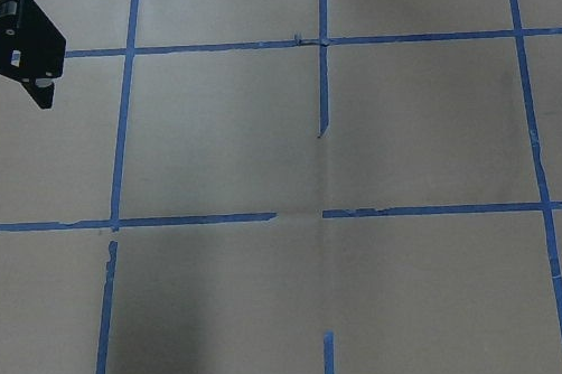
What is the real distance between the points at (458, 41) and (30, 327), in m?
0.605
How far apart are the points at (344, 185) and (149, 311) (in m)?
0.261
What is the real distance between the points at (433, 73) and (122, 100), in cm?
38.2
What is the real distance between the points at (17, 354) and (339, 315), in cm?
34.7
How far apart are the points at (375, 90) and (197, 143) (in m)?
0.225
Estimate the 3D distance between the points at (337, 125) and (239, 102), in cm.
12.5
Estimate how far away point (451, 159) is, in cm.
90.4
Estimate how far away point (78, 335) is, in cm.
83.9
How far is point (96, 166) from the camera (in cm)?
92.9
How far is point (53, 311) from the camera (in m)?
0.857
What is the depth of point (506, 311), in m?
0.829
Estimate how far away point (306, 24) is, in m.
0.994
